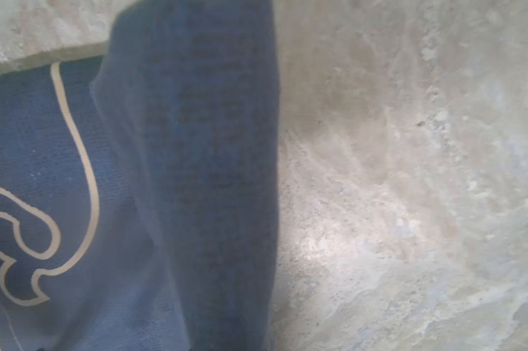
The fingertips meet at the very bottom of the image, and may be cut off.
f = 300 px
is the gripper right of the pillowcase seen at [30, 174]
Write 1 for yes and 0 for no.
1
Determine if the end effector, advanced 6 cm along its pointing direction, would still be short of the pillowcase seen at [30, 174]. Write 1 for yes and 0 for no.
1
